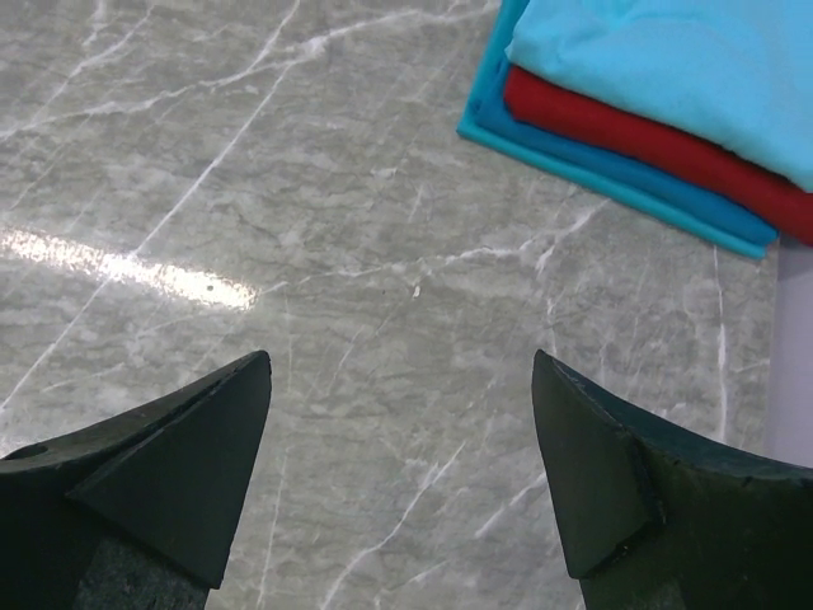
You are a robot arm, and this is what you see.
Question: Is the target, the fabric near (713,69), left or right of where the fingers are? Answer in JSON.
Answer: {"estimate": "right"}

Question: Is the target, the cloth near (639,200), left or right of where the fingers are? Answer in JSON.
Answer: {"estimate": "right"}

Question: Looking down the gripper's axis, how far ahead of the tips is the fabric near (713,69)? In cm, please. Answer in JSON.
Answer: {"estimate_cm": 21}

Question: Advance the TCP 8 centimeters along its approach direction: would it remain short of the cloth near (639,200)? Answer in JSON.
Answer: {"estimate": true}

